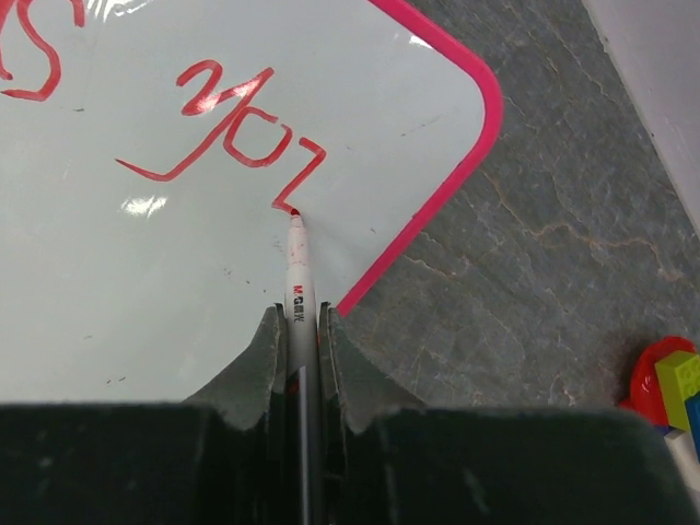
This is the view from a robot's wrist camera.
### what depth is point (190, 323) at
Around 8.5 inches.

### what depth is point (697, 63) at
Around 17.2 inches.

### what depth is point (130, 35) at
Around 5.6 inches.

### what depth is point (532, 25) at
Around 16.7 inches.

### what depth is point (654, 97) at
Around 18.7 inches.

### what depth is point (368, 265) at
Around 7.8 inches.

